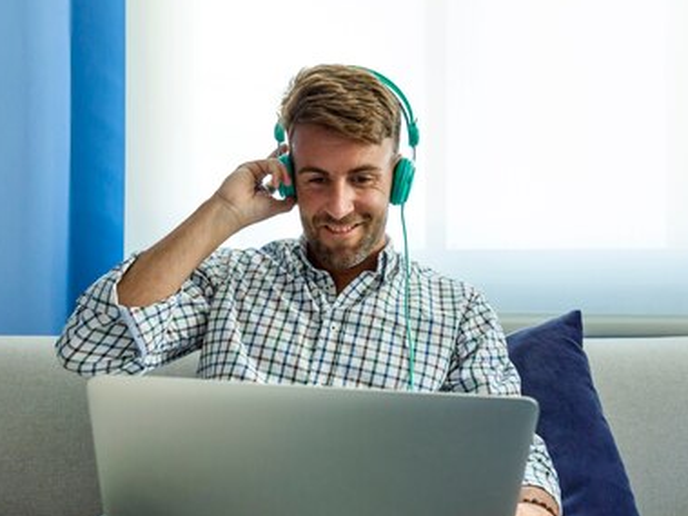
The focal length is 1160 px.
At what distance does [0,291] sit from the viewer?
7.58ft

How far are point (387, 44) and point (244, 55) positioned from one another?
30 cm

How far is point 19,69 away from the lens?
2327 millimetres

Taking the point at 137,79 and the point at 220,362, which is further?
the point at 137,79

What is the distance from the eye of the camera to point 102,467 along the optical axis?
0.97 meters

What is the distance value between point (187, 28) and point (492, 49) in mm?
650

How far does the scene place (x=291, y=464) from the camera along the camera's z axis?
3.07 feet

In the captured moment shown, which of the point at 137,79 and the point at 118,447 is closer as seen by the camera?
the point at 118,447

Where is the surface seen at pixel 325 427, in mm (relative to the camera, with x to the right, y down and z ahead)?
(-14, 135, 918)

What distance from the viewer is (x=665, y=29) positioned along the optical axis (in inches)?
95.4

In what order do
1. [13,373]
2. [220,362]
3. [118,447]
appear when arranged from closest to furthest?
[118,447]
[220,362]
[13,373]

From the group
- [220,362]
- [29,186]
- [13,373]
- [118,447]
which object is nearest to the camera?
[118,447]

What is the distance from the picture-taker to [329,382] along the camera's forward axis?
1.57m

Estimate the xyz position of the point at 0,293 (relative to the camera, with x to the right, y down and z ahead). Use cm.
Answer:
(-68, 7, 231)

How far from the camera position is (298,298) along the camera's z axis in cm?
165

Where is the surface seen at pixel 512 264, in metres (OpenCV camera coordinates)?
(0.35, 0.01, 2.42)

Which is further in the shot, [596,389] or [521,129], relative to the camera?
[521,129]

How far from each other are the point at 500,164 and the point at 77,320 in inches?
46.2

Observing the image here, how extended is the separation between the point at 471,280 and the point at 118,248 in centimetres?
73

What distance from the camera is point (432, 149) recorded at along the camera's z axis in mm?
2463

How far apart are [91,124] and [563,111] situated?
3.21 ft

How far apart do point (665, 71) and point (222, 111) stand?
927mm

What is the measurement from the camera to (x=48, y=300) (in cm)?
235
